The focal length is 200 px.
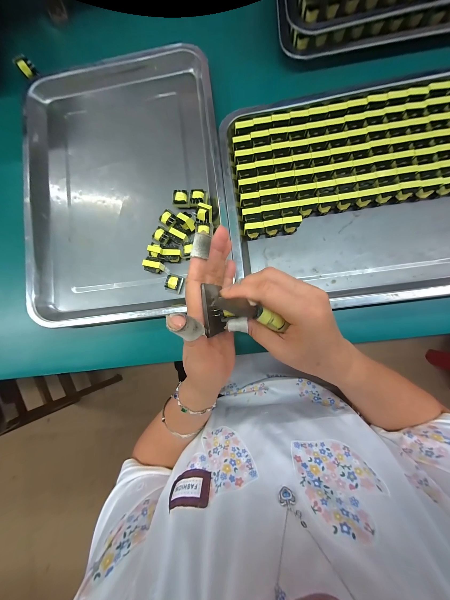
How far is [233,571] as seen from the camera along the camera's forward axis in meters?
0.137

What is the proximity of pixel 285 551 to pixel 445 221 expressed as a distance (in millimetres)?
390

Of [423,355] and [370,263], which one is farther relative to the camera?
[423,355]

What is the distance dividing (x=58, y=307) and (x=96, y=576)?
284mm

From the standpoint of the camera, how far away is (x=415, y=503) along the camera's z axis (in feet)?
0.515

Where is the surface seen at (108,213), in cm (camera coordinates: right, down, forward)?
(-17.7, -13.2, 29.8)

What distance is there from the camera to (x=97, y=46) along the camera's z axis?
0.330 metres

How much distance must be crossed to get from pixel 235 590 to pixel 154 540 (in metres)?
0.080

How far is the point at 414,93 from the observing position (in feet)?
0.814

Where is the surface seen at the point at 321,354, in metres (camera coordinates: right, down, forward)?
(0.080, 0.045, 0.163)

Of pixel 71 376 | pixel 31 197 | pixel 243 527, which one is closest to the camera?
pixel 243 527

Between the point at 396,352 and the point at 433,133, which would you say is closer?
the point at 433,133

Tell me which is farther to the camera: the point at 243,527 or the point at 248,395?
the point at 248,395

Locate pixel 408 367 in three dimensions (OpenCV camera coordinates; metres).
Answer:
(1.079, 0.398, 1.153)

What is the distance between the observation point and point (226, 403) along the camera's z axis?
305mm

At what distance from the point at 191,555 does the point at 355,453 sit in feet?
0.540

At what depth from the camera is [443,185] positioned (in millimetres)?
239

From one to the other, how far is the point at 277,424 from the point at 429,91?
1.502 ft

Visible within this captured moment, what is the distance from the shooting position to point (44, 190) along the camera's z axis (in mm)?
301

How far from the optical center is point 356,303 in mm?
236

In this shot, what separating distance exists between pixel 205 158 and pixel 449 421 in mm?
450

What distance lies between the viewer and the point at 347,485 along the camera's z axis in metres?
0.172

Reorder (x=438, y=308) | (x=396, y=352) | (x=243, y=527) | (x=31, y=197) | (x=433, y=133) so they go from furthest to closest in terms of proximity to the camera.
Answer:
(x=396, y=352), (x=438, y=308), (x=31, y=197), (x=433, y=133), (x=243, y=527)
